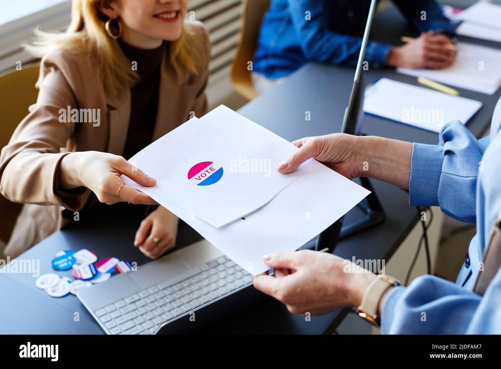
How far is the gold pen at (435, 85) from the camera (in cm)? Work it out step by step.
Edges: (417, 79), (459, 94)
Real span across the view: about 15.7 cm
Span in pixels = sqrt((459 - 417)^2 + (94 - 79)^2) = 45 px
Focal length: about 470 px
Depth = focal length * real span / span in pixels = 470 * 15.7 / 45 = 164.0 cm
